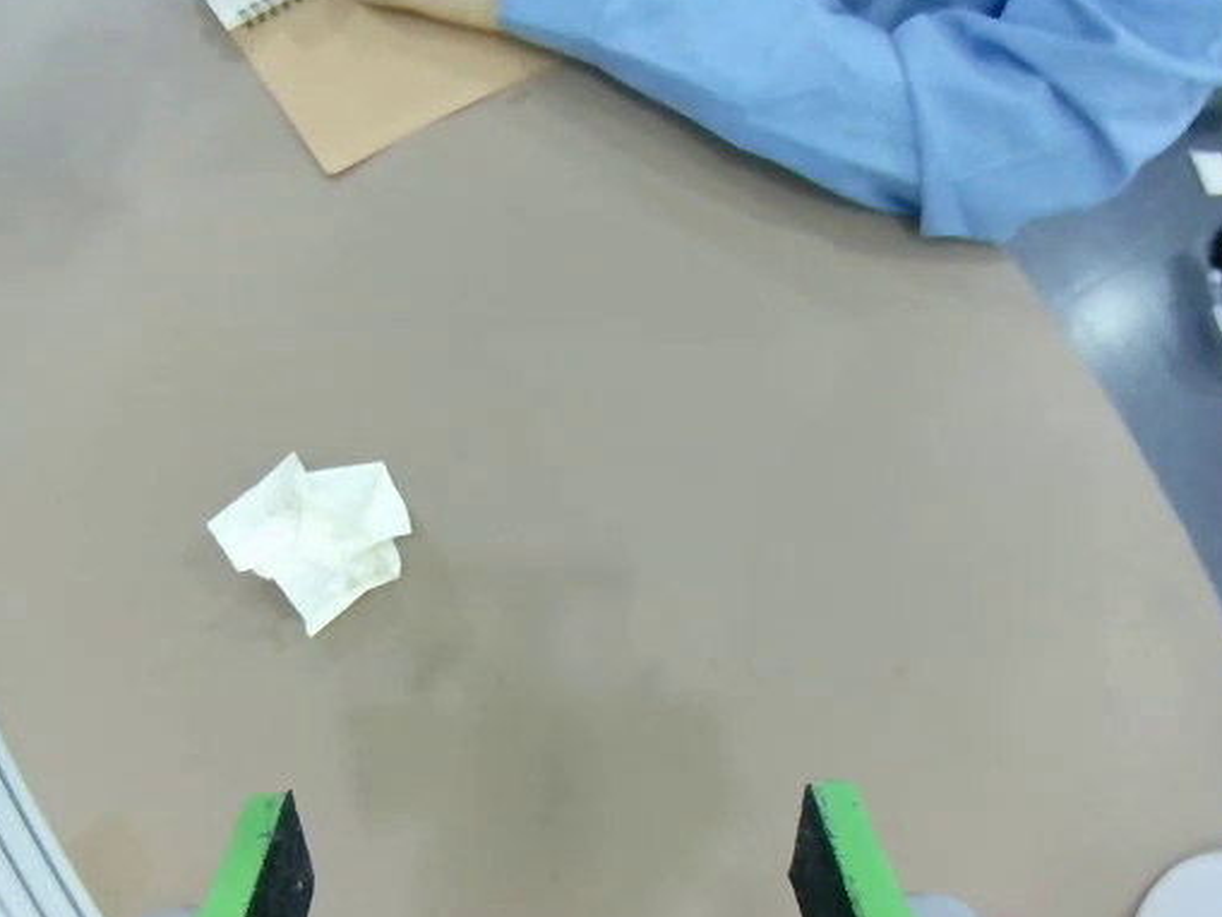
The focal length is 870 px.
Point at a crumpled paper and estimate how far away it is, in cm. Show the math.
Position in the image: (318, 541)
Edge pixels: (265, 579), (389, 478)
Apparent size = sqrt((389 - 265)^2 + (579 - 478)^2) = 160 px
Physical size ≈ 7.1 cm
Depth = focal length * physical size / apparent size = 870 * 7.1 / 160 = 38.6 cm
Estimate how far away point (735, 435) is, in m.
0.41
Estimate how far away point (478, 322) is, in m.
0.41
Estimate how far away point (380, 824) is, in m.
0.38
